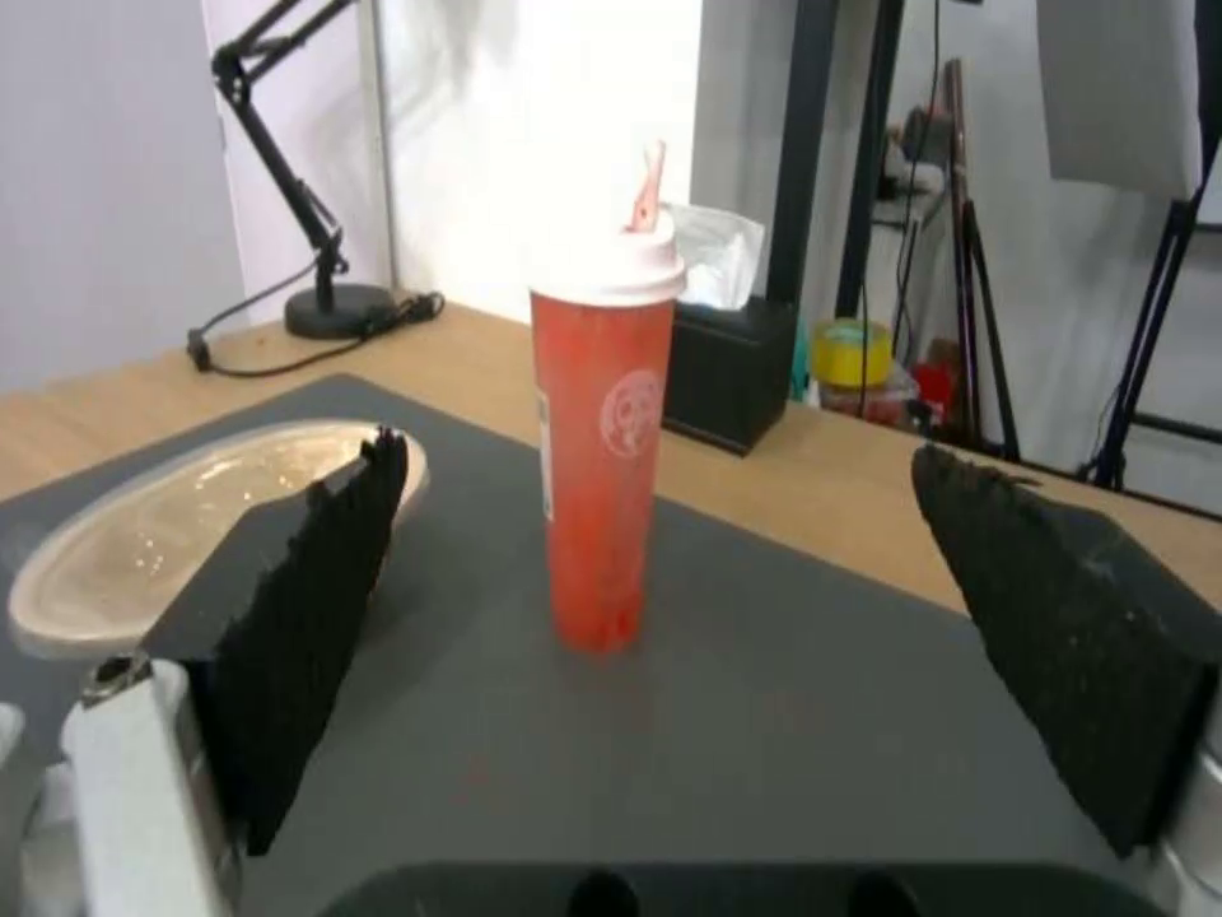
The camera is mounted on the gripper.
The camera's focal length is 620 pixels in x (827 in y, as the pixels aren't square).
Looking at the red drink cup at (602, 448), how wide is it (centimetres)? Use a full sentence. Edge to edge, the red drink cup at (602, 448) spans 6.8 cm.
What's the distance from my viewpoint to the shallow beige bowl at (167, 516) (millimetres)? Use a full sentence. The distance between the lens and the shallow beige bowl at (167, 516) is 375 mm.
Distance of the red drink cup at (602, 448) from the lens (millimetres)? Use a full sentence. The red drink cup at (602, 448) lies at roughly 329 mm from the camera.
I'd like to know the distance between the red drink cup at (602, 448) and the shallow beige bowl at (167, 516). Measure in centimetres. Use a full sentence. Measured point to point, the red drink cup at (602, 448) and the shallow beige bowl at (167, 516) are 27.1 cm apart.
